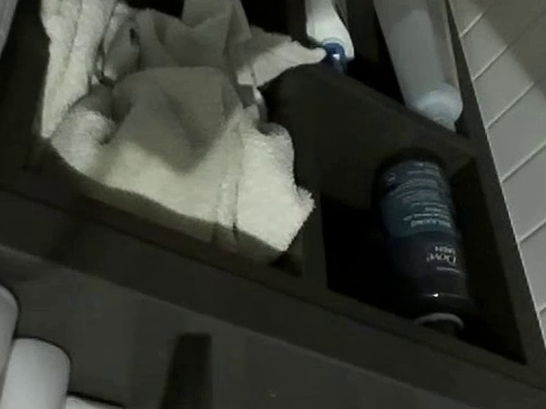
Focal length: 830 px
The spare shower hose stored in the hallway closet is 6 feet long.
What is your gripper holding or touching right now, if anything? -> I can't see my gripper holding or touching anything in this view.
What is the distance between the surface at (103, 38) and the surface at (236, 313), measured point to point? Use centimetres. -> 23.3 centimeters.
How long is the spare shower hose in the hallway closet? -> 6 feet
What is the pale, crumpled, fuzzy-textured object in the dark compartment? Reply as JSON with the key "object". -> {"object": "towel"}
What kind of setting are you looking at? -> It is a dark shelf or organizer divided into compartments, beside a white tiled wall.
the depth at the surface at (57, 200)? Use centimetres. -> 45.6 centimeters.
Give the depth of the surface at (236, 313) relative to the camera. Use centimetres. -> 46.3 centimeters.
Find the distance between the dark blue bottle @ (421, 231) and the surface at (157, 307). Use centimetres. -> 34.4 centimeters.
